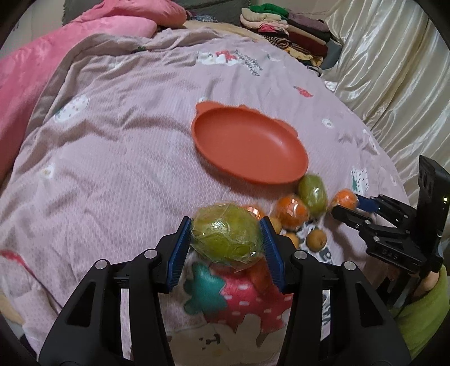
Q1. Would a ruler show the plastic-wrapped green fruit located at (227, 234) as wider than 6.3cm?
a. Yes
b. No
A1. b

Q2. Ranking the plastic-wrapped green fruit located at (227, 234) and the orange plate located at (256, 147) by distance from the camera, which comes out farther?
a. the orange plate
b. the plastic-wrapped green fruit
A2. a

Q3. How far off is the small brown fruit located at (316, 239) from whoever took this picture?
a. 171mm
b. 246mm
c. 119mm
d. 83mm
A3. a

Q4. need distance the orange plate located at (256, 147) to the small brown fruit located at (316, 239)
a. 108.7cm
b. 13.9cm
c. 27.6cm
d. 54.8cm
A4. b

